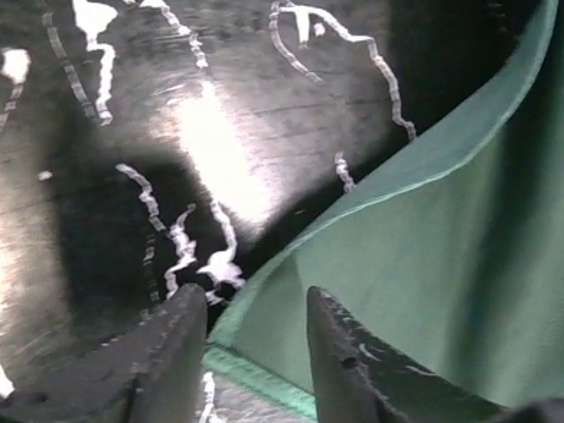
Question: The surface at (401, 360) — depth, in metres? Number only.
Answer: 0.096

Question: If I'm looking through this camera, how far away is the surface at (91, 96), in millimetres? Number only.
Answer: 133

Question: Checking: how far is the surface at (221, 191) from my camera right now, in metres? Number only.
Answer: 0.148

